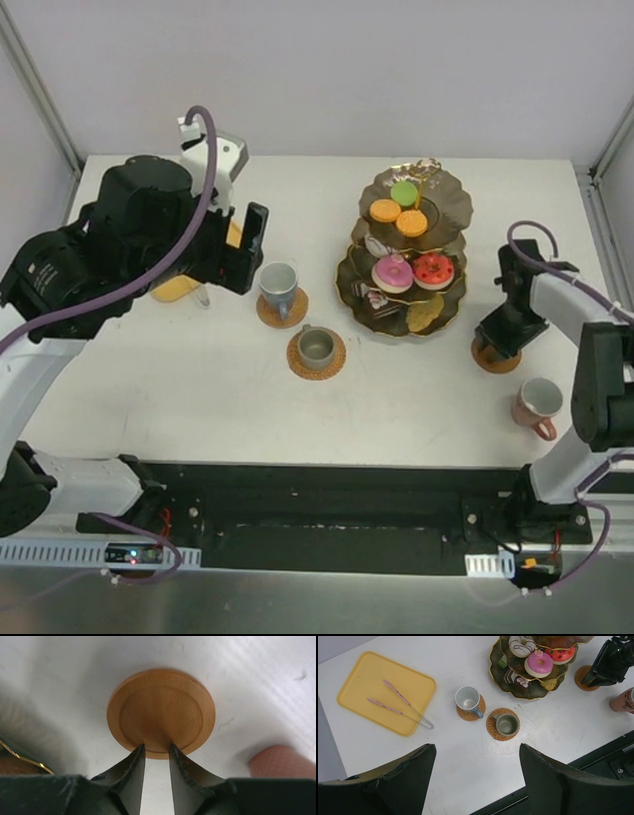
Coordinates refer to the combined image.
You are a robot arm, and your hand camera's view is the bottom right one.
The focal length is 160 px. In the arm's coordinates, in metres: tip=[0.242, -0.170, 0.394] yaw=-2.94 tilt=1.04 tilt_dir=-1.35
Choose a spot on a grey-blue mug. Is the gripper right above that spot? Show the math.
Grey-blue mug: at (467, 700)
Where the gripper would land: (481, 752)
Error right in the picture ≈ -0.044 m
Error up in the picture ≈ 0.163 m
Picture right, in the arm's axes = (cos(yaw), sin(yaw)) = (cos(-2.94), sin(-2.94)) = (-0.980, -0.200)
Picture up, in the arm's axes = (-sin(yaw), cos(yaw)) = (0.200, -0.980)
Move = error right × picture right + error up × picture up = -0.044 × (-0.980, -0.200) + 0.163 × (0.200, -0.980) = (0.076, -0.151) m
New position = tip + move = (0.242, -0.170) + (0.076, -0.151) = (0.318, -0.321) m
Length of the move = √(0.076² + (-0.151)²) = 0.169 m
Lined up (within 0.02 m)? 0.169 ≥ 0.02, so no
